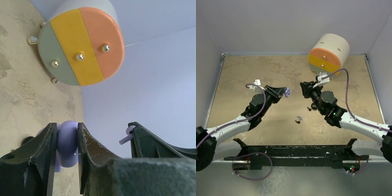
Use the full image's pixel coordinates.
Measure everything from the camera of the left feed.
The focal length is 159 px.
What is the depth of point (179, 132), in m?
0.644
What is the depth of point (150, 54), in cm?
76.4
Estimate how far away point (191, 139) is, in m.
0.624
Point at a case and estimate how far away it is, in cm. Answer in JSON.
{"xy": [67, 145], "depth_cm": 13.4}
